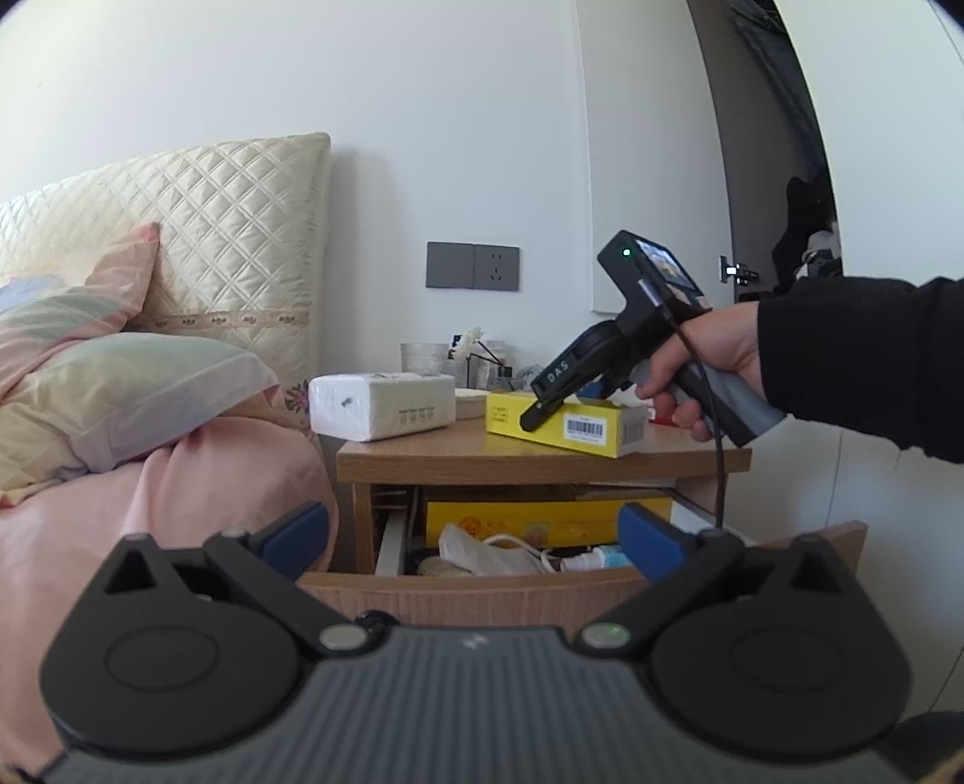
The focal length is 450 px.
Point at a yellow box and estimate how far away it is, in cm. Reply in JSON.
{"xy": [604, 428], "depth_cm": 35.8}
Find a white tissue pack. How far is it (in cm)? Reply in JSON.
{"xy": [353, 406], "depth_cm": 39.1}
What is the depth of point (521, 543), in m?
0.402
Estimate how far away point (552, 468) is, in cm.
36.6
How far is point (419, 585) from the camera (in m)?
0.201
